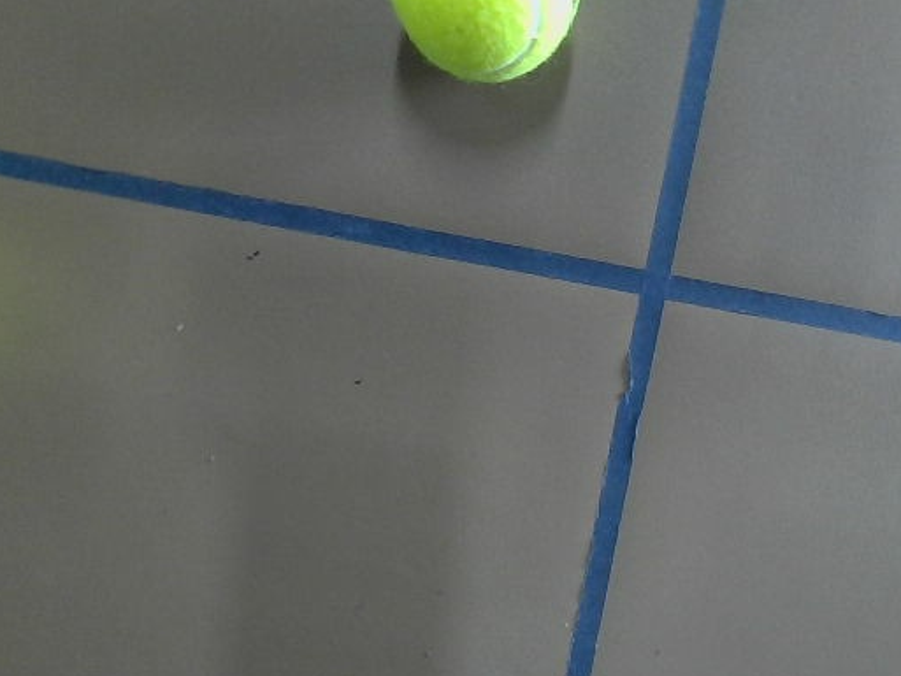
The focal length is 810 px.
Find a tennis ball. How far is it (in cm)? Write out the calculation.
Location: (487, 18)
Endpoints: (401, 19), (571, 19)
Span in the image = 571 - 401 = 170 px
True span: about 5.7 cm
Distance from the camera = focal length * true span / span in the image = 810 * 5.7 / 170 = 27.2 cm
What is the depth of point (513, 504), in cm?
33.2
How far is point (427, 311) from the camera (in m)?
0.327
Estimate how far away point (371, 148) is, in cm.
32.2
